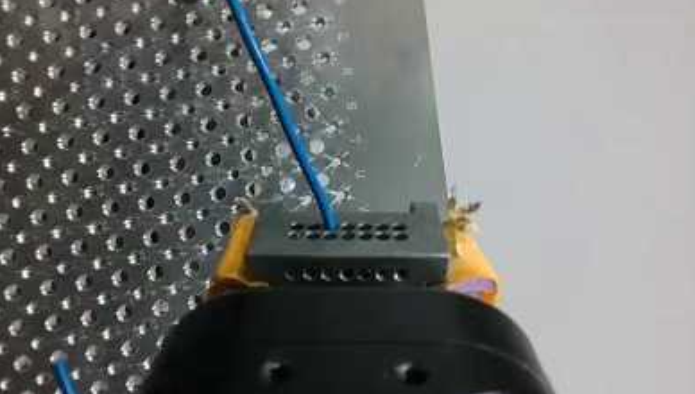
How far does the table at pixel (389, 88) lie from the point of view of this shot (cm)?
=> around 31.6 cm
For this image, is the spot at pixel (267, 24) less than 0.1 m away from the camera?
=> no
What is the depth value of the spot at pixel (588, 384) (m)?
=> around 0.325 m
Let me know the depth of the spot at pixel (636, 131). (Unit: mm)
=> around 327 mm
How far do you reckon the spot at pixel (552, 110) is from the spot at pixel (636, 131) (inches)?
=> around 2.1 in
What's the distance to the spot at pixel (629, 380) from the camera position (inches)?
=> around 12.8 in
